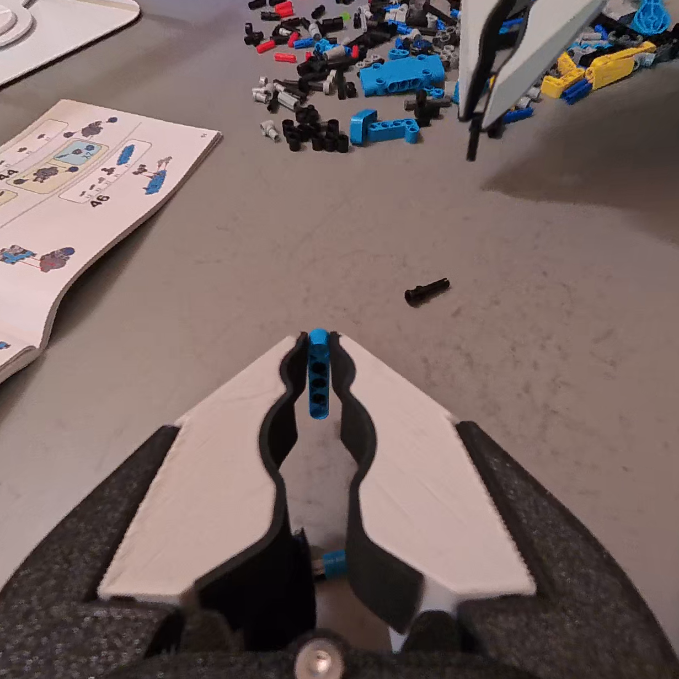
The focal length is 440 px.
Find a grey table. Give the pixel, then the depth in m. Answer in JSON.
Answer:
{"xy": [369, 222], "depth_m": 0.259}

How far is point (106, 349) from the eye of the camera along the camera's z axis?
208 mm

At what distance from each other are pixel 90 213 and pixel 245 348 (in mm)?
126

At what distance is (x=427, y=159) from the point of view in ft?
0.957

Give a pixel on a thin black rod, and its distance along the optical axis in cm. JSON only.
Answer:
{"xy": [473, 138], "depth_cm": 25.2}

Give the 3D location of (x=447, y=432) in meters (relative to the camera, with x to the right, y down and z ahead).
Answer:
(0.022, 0.020, 0.092)

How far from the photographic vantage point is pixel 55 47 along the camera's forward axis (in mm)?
369

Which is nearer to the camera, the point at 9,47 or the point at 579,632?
the point at 579,632

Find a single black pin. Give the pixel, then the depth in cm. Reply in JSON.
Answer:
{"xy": [426, 292], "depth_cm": 22.3}

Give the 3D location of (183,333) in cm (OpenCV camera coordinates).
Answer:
(-7.6, -0.1, 21.3)

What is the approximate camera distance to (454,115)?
0.319 m

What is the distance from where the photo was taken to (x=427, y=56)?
0.360 metres

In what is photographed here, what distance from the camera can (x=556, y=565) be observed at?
0.214 feet

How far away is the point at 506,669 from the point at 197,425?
6.9cm

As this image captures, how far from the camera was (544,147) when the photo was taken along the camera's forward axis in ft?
0.982

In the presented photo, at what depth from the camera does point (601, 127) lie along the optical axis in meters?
0.311

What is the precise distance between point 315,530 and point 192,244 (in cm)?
16.7

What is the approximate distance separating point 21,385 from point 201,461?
164 millimetres

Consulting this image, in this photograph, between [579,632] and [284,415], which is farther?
[284,415]
